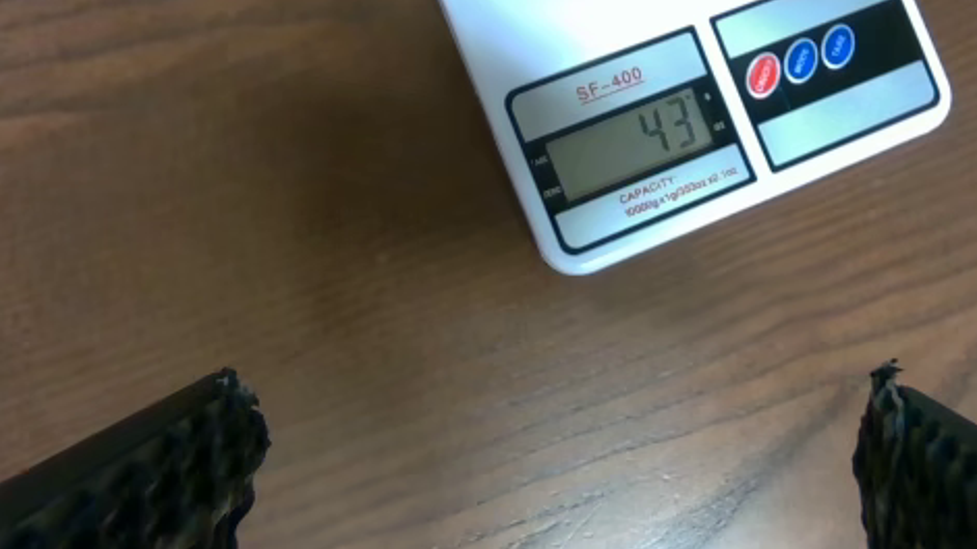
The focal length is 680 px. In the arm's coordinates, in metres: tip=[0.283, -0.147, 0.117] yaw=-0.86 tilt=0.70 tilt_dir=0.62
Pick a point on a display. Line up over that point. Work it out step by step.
Display: pixel (654, 133)
Where the gripper would land: (533, 381)
Error right in the image ≈ 0.036 m
Error up in the image ≈ 0.077 m
Image right, in the arm's axes = (cos(yaw), sin(yaw)) = (cos(-0.86), sin(-0.86)) = (0.652, -0.758)
Image up, in the arm's axes = (-sin(yaw), cos(yaw)) = (0.758, 0.652)
Move = error right × image right + error up × image up = 0.036 × (0.652, -0.758) + 0.077 × (0.758, 0.652) = (0.082, 0.023) m
Goal = tip + move = (0.283, -0.147) + (0.082, 0.023) = (0.365, -0.124) m
Length of the move = √(0.082² + 0.023²) = 0.085 m
Lined up before moving (within 0.02 m)? 0.085 ≥ 0.02, so no
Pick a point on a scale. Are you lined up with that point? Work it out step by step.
Scale: pixel (706, 63)
Where the gripper would land: (533, 381)
Error right in the image ≈ 0.054 m
Error up in the image ≈ 0.101 m
Image right, in the arm's axes = (cos(yaw), sin(yaw)) = (cos(-0.86), sin(-0.86)) = (0.652, -0.758)
Image up, in the arm's axes = (-sin(yaw), cos(yaw)) = (0.758, 0.652)
Move = error right × image right + error up × image up = 0.054 × (0.652, -0.758) + 0.101 × (0.758, 0.652) = (0.112, 0.025) m
Goal = tip + move = (0.283, -0.147) + (0.112, 0.025) = (0.395, -0.122) m
Length of the move = √(0.112² + 0.025²) = 0.115 m
Lined up (within 0.02 m)? 0.115 ≥ 0.02, so no
